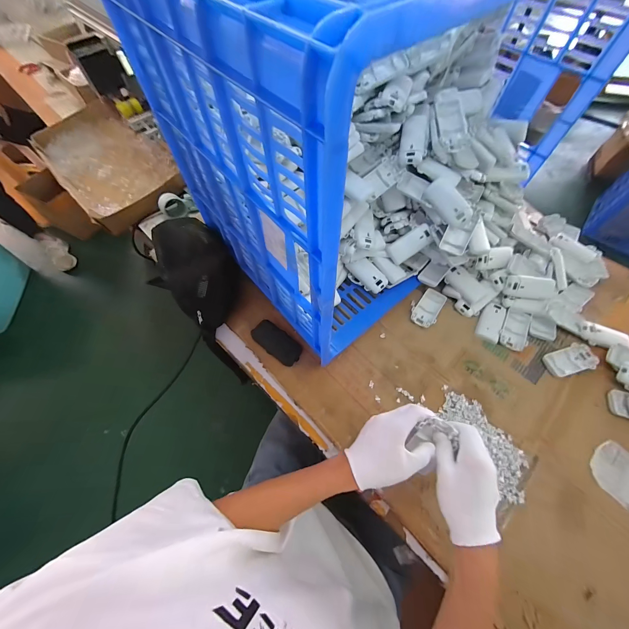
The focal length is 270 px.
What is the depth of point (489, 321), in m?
0.559
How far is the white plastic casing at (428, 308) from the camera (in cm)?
58.3
